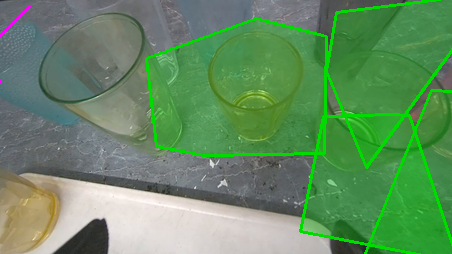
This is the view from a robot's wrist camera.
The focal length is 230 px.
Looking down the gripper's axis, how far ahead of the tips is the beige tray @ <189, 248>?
7.3 centimeters
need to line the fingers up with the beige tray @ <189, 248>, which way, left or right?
left
